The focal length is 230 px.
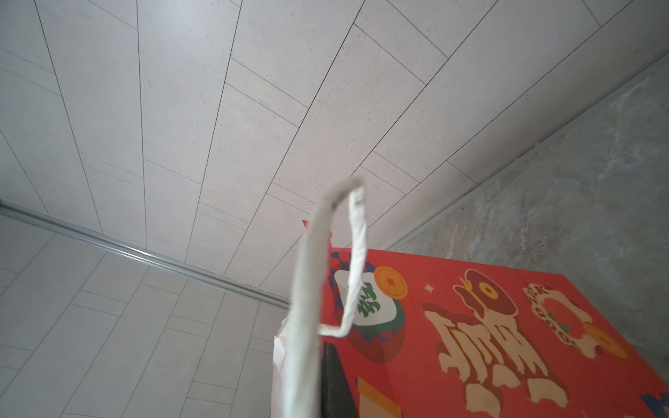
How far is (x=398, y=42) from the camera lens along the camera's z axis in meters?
0.311

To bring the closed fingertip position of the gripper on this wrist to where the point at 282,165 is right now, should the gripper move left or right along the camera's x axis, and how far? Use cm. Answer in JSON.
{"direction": "left", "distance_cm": 8.0}

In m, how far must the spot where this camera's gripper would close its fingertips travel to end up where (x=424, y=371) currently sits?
0.062

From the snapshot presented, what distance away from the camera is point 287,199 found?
0.542 m

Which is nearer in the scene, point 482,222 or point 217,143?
point 482,222

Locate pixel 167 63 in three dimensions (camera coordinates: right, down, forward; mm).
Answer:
(-234, -229, 355)

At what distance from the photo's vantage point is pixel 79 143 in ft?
1.560

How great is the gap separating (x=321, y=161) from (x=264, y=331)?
0.649 m

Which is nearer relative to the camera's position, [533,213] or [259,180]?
[533,213]

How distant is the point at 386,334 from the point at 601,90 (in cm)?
46.1

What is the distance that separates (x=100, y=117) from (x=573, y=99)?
2.521 feet

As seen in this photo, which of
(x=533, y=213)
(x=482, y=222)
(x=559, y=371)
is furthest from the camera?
(x=482, y=222)

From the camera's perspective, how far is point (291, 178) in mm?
496

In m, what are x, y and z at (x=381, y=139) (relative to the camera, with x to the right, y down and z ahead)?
(0.104, -0.141, 0.414)

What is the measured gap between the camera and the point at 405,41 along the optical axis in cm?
31.0

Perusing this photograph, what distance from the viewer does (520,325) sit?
0.553 ft

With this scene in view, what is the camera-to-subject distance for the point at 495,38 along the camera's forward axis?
29.9cm

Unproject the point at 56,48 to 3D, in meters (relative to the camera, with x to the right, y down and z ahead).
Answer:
(-0.396, -0.250, 0.352)

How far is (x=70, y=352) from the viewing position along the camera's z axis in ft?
1.966

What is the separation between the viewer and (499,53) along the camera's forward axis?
30.9cm

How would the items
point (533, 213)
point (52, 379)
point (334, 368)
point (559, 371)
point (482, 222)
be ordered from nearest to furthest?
point (334, 368), point (559, 371), point (533, 213), point (482, 222), point (52, 379)

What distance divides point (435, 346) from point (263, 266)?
689mm

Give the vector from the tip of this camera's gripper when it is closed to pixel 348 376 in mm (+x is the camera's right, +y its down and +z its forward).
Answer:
(13, 12, 9)

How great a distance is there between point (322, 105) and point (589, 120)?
1.213 feet

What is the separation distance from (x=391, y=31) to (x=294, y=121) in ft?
0.602

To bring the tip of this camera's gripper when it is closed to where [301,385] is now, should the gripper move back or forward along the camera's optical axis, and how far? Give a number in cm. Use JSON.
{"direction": "back", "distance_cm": 2.3}

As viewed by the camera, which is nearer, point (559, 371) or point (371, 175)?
point (559, 371)
